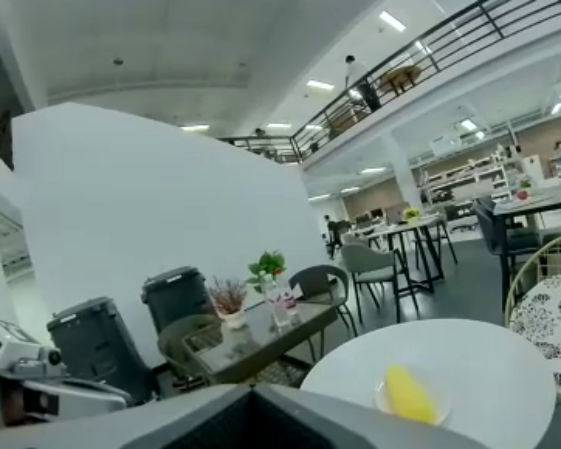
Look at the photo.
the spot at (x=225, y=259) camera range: 2.84 m
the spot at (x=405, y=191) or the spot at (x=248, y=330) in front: The spot at (x=248, y=330)
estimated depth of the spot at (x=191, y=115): 6.33 m
